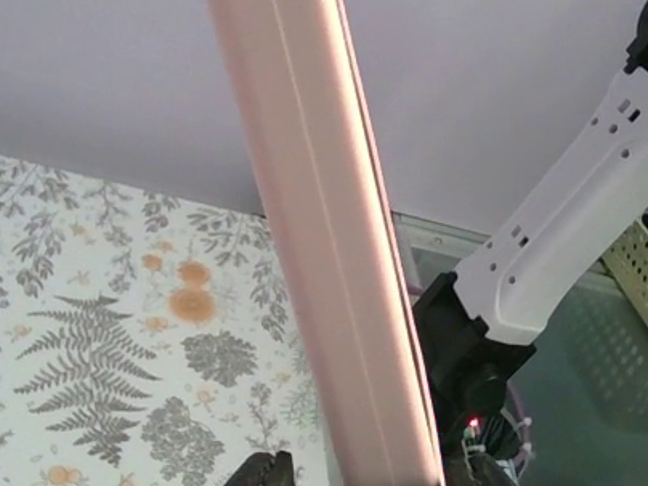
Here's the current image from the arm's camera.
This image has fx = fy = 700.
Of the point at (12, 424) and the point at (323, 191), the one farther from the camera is the point at (12, 424).
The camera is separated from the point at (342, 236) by 8.5 centimeters.
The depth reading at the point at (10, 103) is 70.2 centimeters.
